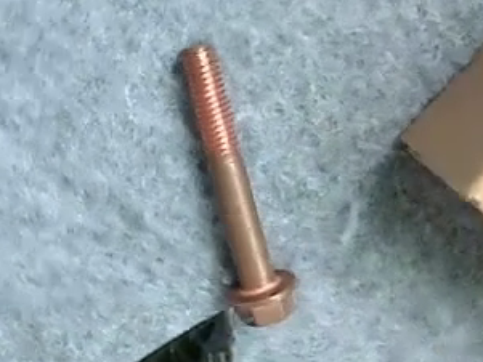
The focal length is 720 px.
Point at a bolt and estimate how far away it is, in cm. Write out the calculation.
Location: (228, 188)
Edges: (211, 48), (269, 324)
Size in pixels = √((269 − 211)² + (324 − 48)²) = 282 px
Physical size ≈ 7.5 cm
Distance = focal length × physical size ÷ size in pixels = 720 × 7.5 ÷ 282 = 19.1 cm
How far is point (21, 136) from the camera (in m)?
0.186
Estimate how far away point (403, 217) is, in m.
0.204
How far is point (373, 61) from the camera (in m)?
0.188
